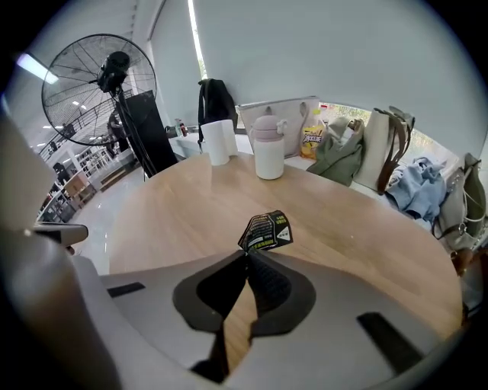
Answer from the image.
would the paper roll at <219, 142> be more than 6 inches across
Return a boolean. False
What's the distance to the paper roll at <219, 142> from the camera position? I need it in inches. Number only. 12.8
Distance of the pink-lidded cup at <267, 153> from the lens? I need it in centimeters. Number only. 22.7
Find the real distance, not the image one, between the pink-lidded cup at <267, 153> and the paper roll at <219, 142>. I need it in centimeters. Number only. 17.5
